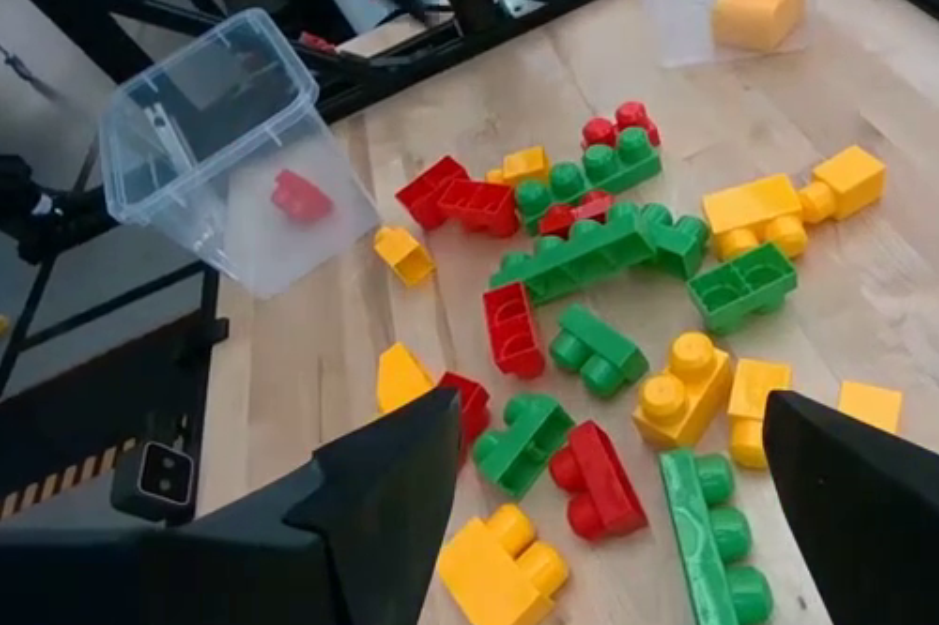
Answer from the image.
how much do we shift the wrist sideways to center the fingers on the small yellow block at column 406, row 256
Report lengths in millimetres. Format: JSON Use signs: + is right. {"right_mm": -143}
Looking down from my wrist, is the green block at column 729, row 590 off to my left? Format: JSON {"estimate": false}
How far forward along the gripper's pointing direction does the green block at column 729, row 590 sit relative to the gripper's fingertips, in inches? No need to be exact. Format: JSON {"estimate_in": 5}
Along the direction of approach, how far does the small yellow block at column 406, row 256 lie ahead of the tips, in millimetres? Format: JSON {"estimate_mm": 398}
